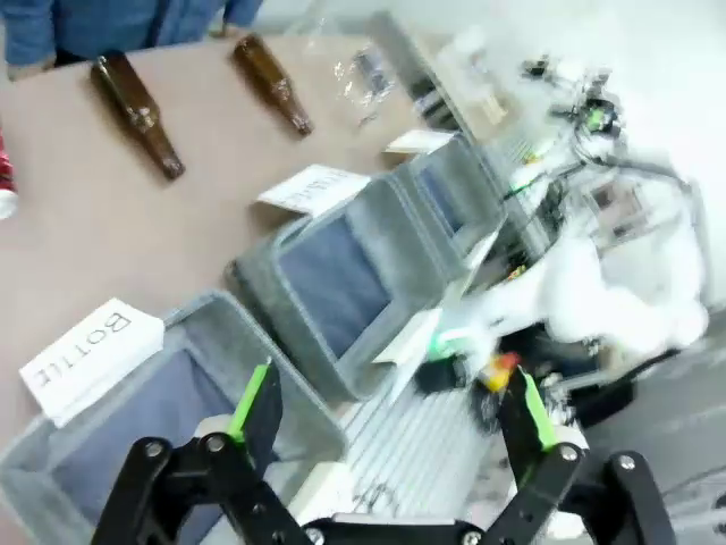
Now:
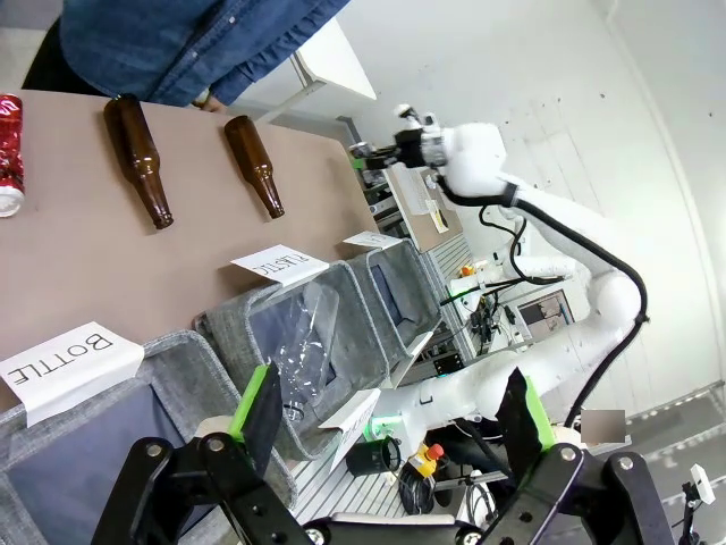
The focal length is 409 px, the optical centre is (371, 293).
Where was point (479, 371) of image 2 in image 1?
[545, 279]
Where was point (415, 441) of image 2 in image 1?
[484, 353]
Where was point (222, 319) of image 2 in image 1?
[253, 265]
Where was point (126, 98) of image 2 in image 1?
[109, 56]
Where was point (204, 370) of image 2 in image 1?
[237, 326]
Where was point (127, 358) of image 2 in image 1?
[147, 335]
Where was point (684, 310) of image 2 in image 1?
out of view
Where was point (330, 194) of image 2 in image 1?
[368, 98]
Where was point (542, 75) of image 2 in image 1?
out of view
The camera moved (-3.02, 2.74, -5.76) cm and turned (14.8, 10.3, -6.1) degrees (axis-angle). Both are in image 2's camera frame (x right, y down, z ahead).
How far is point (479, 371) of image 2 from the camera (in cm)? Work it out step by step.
Same point in image 1: (545, 279)
Lens distortion: too large to triangulate
Depth by eye ≈ 70.0 cm
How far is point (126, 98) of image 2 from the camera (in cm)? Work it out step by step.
Same point in image 1: (109, 56)
Lens distortion: too large to triangulate
Depth by eye ≈ 40.0 cm
